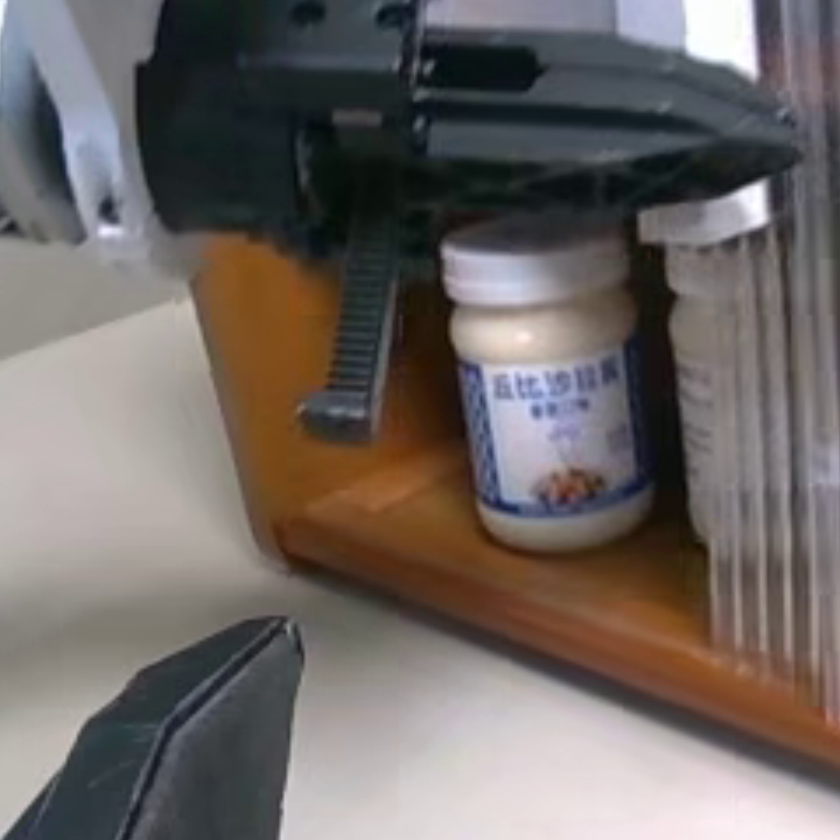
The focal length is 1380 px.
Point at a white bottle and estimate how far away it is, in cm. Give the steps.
Position in the image: (537, 285)
Opposite edges: (464, 396), (634, 370)
Apparent span = sqrt((634 - 464)^2 + (396 - 370)^2) = 172 px
True span ≈ 4.9 cm
Depth = focal length * true span / apparent span = 1380 * 4.9 / 172 = 39.3 cm
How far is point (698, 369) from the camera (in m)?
0.31
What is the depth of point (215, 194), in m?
0.25
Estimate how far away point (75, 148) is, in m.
0.24
